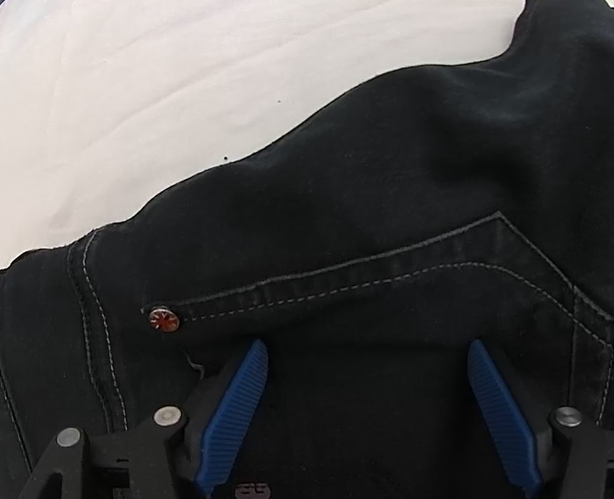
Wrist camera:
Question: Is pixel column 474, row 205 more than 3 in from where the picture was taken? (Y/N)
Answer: Y

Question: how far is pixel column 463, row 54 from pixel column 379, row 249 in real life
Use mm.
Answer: 136 mm

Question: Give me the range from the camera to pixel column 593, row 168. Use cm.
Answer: 10.0 cm

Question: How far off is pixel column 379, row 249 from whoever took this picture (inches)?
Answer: 4.1 in

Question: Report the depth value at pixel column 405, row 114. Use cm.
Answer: 10.8 cm

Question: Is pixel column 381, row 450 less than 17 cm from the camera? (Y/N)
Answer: Y

